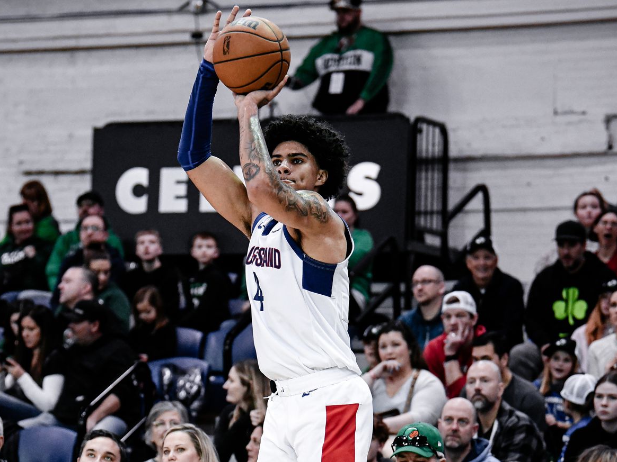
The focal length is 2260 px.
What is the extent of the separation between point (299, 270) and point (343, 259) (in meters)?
0.19

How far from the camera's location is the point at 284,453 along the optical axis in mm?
8743

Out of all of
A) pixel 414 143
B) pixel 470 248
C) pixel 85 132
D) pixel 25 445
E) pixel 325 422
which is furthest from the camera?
pixel 85 132

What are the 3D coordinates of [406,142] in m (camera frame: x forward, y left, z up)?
(23.62, -1.03, 0.93)

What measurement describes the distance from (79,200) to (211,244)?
2.05 m

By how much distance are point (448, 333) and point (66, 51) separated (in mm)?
12738

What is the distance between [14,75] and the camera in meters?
29.0

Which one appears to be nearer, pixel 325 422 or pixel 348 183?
pixel 325 422

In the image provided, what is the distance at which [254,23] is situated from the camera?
9407mm

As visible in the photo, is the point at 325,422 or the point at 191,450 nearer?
the point at 325,422

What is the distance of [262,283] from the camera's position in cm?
891

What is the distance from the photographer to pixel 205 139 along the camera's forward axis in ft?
31.1

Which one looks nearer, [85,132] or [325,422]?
[325,422]

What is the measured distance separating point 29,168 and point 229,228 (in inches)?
209

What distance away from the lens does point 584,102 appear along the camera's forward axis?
82.9ft

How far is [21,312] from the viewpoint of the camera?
62.3ft

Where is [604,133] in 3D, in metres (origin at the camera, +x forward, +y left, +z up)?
(25.08, -3.28, 1.09)

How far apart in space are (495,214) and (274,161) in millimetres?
16407

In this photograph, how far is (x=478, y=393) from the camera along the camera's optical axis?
49.2 ft

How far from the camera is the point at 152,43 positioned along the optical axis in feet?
92.7

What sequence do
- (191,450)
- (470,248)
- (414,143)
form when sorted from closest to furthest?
(191,450) → (470,248) → (414,143)

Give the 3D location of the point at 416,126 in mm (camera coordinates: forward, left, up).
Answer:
(23684, -1135, 1099)

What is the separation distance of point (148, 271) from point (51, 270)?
134 cm
